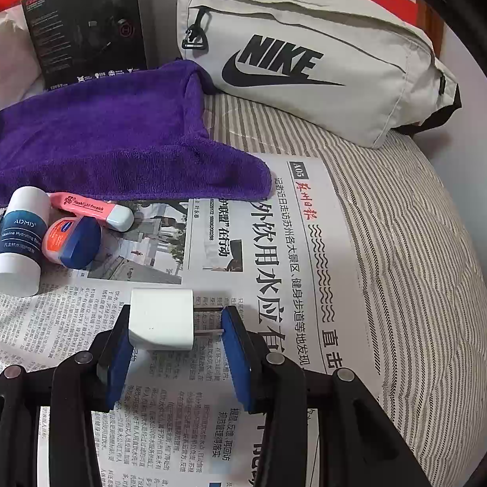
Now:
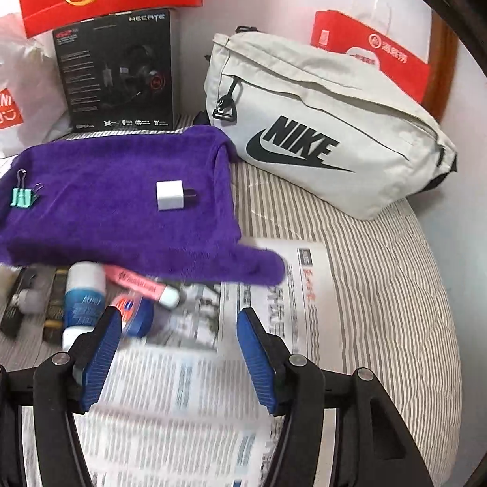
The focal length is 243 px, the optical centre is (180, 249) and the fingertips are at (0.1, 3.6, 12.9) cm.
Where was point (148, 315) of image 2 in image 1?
[88, 237]
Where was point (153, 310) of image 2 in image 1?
[100, 234]
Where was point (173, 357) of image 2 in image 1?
[120, 293]
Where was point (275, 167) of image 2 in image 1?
[256, 91]
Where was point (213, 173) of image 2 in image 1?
[184, 97]
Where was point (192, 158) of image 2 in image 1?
[163, 90]
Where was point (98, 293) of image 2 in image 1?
[34, 216]
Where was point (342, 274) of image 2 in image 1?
[349, 194]
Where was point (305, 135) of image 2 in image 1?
[284, 51]
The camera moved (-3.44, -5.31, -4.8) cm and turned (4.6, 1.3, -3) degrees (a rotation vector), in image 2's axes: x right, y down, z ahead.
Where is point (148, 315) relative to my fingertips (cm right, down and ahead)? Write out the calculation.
Same point in image 1: (88, 237)
Lens distortion: small
Corrected for the turn = (88, 237) rotated by (-4.6, -1.3, 3) degrees = (82, 252)
Parallax in x = 82 - 148 = -66 px
Pixels from centre = 82 - 180 = -98 px
Depth = (focal length * move right - pixels from centre * move ahead) / parallax = (243 * (-3.44) - (-98) * (-4.8)) / (-66) = (-835.92 - 470.4) / (-66) = -1306.32 / (-66) = 19.8 cm
Right of the camera: about -2.7 cm
Down from the camera: about 5.6 cm
From the fingertips = (right, down, depth) - fingertips = (-2.7, 5.6, 19.8) - (0.1, 3.6, 12.9) = (-2.8, 2.0, 6.9) cm
Between the fingers? no
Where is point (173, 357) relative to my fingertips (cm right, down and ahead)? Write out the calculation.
Same point in image 1: (120, 293)
Lens distortion: small
Corrected for the turn = (120, 293) rotated by (-4.6, -1.3, 3) degrees = (110, 310)
Parallax in x = 110 - 173 = -63 px
Pixels from centre = 110 - 180 = -70 px
Depth = (focal length * move right - pixels from centre * move ahead) / parallax = (243 * (-3.44) - (-70) * (-4.8)) / (-63) = (-835.92 - 336) / (-63) = -1171.92 / (-63) = 18.6 cm
Right of the camera: about -0.6 cm
Down from the camera: about 8.9 cm
From the fingertips = (right, down, depth) - fingertips = (-0.6, 8.9, 18.6) - (0.1, 3.6, 12.9) = (-0.7, 5.3, 5.7) cm
Between the fingers? no
